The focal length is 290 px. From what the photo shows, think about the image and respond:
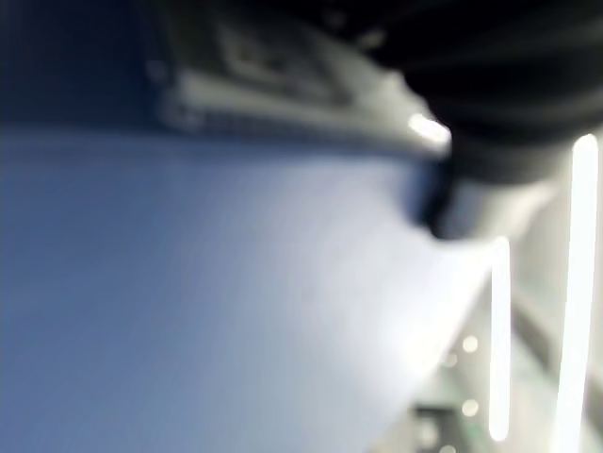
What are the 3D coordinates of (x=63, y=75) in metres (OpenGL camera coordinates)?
(-0.055, 0.038, -0.066)

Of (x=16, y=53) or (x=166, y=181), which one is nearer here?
(x=16, y=53)

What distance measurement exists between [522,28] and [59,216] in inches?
5.12

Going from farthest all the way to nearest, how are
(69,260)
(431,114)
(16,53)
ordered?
(431,114) → (69,260) → (16,53)

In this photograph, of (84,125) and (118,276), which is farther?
(118,276)

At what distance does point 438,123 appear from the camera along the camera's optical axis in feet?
0.373

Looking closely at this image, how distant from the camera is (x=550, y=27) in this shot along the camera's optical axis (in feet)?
0.241

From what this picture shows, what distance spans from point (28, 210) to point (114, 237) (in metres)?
0.019

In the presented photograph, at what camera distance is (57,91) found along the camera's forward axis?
0.215 feet

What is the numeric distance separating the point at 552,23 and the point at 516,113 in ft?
0.093

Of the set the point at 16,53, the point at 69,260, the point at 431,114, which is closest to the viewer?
the point at 16,53

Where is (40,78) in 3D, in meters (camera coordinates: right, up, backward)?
(-0.058, 0.036, -0.064)

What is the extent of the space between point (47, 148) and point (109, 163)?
1.2 cm

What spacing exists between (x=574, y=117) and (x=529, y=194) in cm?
5.2

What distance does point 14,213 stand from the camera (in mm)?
69

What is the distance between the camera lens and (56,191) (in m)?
0.072

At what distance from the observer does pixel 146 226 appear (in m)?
0.095

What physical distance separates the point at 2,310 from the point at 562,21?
0.525 ft

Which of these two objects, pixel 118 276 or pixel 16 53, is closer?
pixel 16 53

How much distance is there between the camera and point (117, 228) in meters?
0.083

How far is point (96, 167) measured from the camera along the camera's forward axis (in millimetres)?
74

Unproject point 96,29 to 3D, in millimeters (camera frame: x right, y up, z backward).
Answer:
(-53, 54, -74)

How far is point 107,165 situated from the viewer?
7.5 centimetres
